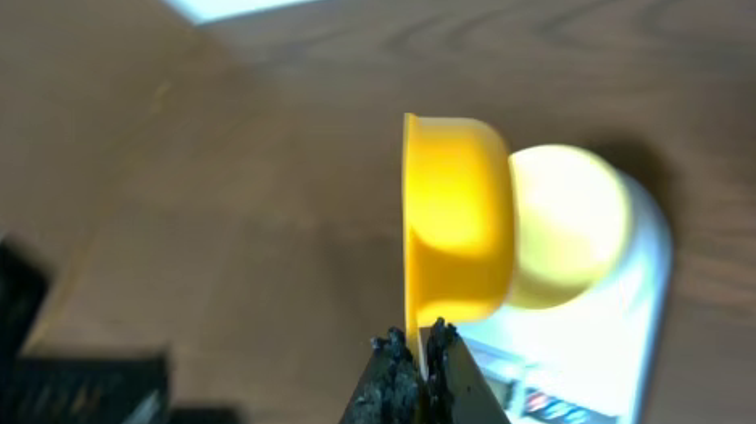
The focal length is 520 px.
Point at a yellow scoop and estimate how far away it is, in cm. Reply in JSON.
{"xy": [458, 186], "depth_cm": 10.7}
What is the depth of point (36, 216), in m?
0.801
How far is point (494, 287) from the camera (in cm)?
10.6
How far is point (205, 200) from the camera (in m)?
0.727
